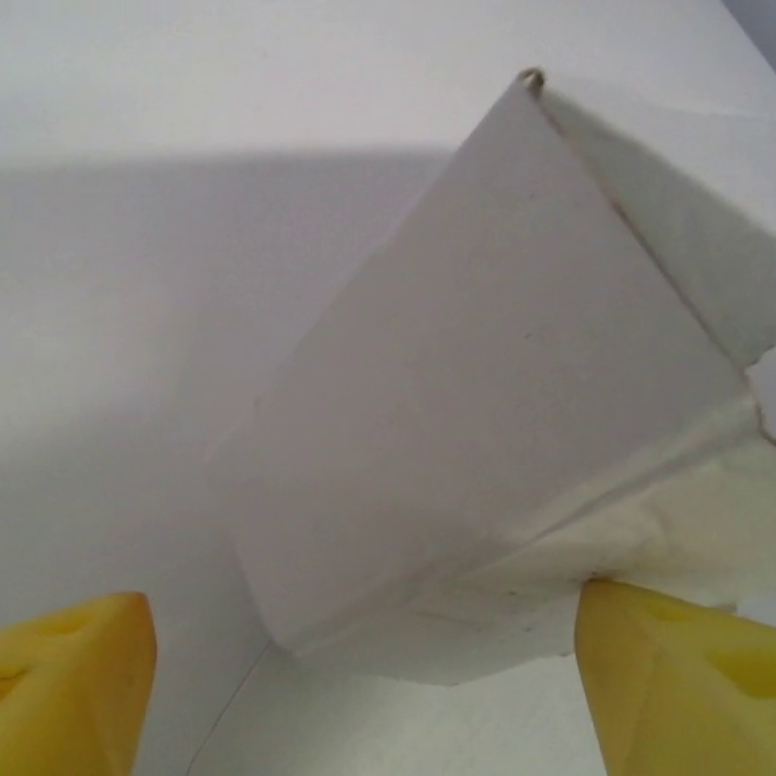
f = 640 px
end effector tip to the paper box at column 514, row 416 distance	4 cm.
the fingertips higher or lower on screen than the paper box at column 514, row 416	Lower.
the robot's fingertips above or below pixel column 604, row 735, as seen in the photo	Above.
